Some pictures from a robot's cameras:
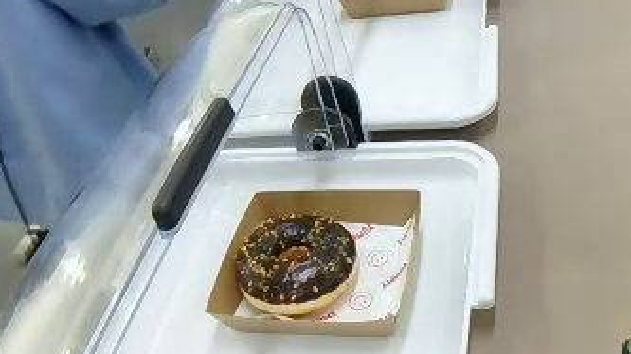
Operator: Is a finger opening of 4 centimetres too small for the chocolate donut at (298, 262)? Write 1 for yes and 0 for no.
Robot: 1
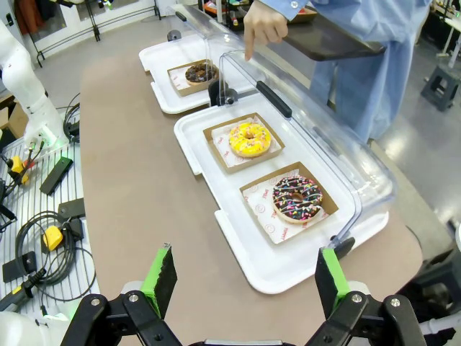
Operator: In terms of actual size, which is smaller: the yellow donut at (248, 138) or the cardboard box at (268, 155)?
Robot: yellow donut
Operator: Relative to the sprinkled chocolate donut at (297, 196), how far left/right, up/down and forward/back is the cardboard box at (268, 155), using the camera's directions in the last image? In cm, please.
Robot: left: 4.1, up: 8.1, forward: 8.3
